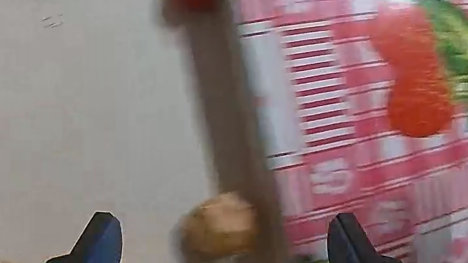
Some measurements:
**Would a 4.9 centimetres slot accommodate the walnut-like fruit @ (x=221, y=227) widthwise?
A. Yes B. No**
A. Yes

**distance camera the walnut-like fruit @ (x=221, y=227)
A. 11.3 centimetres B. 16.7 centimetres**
B. 16.7 centimetres

